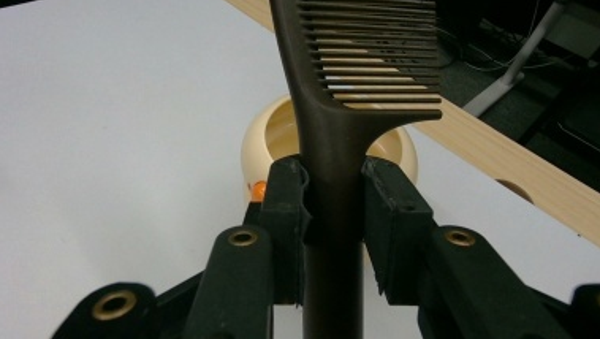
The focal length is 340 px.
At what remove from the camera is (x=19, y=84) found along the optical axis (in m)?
0.33

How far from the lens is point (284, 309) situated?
0.23m

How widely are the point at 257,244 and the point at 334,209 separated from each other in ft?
0.10

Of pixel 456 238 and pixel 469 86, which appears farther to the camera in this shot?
pixel 469 86

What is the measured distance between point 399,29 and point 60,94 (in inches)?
13.86

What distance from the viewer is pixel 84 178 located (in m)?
0.28

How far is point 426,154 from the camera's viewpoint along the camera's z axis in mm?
327

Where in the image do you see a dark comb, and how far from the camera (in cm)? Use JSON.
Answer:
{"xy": [349, 76], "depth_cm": 9.2}

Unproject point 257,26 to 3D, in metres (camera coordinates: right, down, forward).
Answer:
(-0.055, -0.185, 0.442)

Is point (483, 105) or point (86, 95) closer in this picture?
point (86, 95)

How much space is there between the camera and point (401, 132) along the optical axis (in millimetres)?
199

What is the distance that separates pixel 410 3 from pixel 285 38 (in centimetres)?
3.9

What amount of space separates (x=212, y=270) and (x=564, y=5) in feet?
5.20

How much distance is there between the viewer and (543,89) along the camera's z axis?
1.55m

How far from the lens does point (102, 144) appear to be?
30.0cm

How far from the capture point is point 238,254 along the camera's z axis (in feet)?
0.22

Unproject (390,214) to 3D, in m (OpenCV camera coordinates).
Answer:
(0.020, 0.010, 0.075)

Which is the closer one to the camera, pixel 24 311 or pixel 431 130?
pixel 24 311
